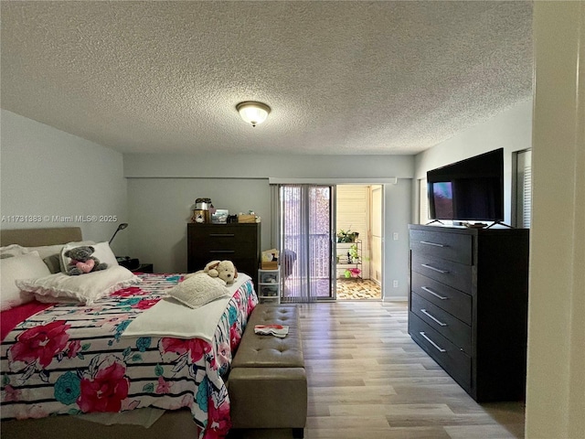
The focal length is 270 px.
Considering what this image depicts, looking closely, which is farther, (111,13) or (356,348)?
(356,348)

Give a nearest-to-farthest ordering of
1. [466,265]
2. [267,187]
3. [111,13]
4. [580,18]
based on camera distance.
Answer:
[580,18] → [111,13] → [466,265] → [267,187]

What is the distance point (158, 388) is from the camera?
149 cm

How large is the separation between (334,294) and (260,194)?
2.01 meters

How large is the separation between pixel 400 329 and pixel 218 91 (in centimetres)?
323

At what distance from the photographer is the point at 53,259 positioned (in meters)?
2.31

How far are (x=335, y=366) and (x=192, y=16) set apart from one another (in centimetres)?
275

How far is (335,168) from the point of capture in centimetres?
421

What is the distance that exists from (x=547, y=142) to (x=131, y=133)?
364 centimetres

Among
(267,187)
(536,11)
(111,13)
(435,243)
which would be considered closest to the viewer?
(536,11)

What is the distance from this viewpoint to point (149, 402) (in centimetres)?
149

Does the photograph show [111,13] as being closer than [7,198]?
Yes

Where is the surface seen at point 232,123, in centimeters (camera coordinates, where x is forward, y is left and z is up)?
(277, 62, 100)

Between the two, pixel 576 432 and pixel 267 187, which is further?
pixel 267 187

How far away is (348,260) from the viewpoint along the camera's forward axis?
19.4 ft

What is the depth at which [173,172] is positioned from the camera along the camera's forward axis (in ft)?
13.5

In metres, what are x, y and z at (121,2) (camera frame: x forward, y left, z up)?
(1.21, 0.78, 0.99)

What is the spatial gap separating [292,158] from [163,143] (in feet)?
6.03

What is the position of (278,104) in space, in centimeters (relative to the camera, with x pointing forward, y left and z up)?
(229, 12, 99)

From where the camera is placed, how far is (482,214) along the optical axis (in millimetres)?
2387

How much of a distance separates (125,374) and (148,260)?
2.98 metres

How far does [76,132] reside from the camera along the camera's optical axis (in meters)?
3.04

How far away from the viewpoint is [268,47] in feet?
4.96
